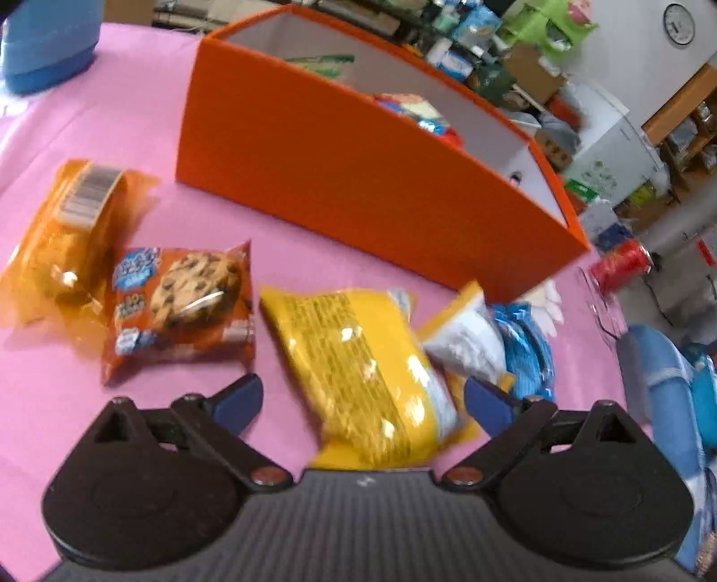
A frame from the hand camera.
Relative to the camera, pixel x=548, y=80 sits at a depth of 1.22 metres.
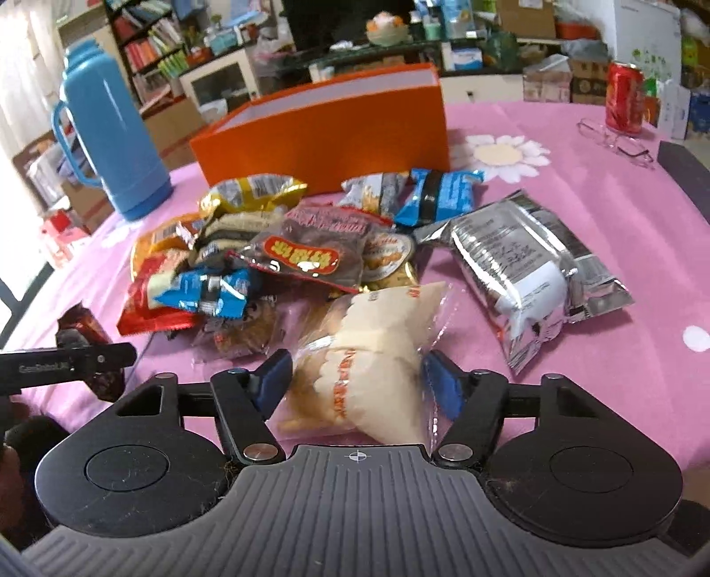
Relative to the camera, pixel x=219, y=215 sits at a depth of 0.25 metres.
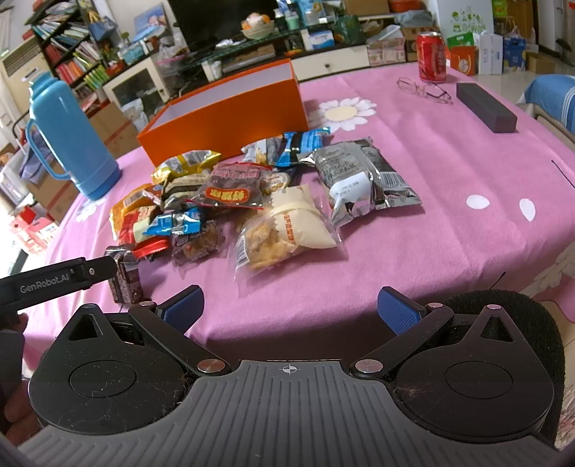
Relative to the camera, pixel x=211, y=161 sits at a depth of 0.38 metres.
